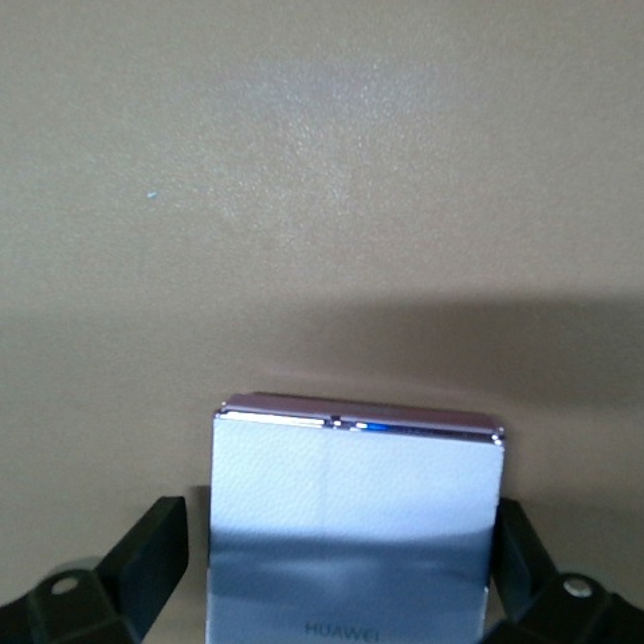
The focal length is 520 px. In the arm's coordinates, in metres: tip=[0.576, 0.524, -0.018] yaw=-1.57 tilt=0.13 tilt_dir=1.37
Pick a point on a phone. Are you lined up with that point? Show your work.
Phone: pixel (357, 530)
Where the gripper would land: (344, 513)
Error right in the image ~ 0.009 m
Error up in the image ~ 0.011 m (as if seen from straight overhead; perspective puts the point's pixel below the landing spot)
Image right, in the arm's axes = (cos(yaw), sin(yaw)) = (cos(-1.57), sin(-1.57)) = (0.001, -1.000)
Image up, in the arm's axes = (-sin(yaw), cos(yaw)) = (1.000, 0.001)
Move = error right * image right + error up * image up = 0.009 * (0.001, -1.000) + 0.011 * (1.000, 0.001) = (0.011, -0.009) m
Goal = tip + move = (0.576, 0.524) + (0.011, -0.009) = (0.587, 0.515) m
Length of the move = sqrt(0.011**2 + (-0.009)**2) = 0.014 m
Lined up (within 0.02 m)? 0.014 < 0.02, so yes
